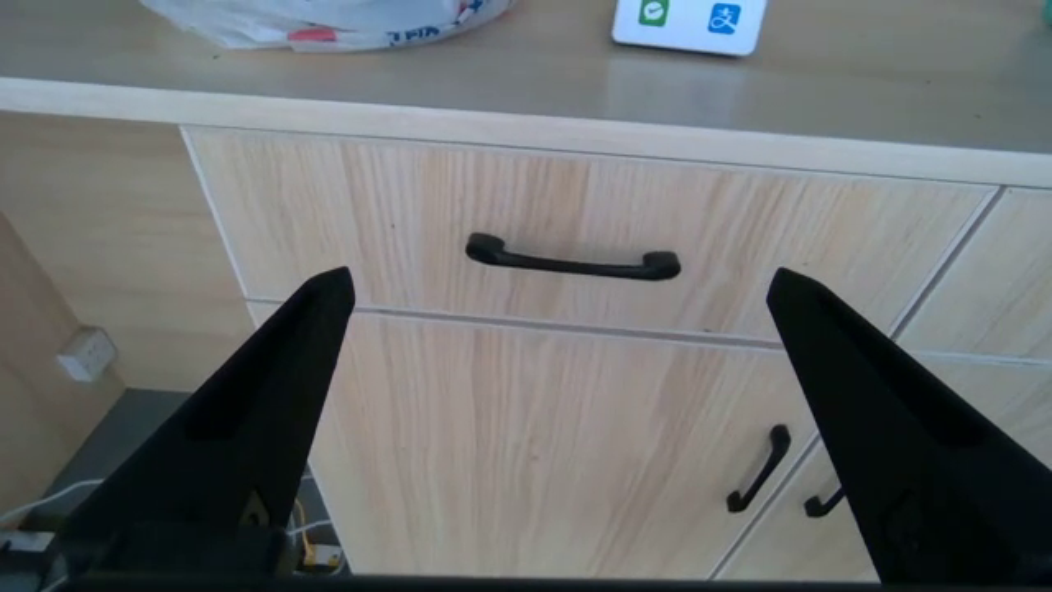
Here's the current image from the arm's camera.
the drawer at (331, 203) measured length ... 0.434m
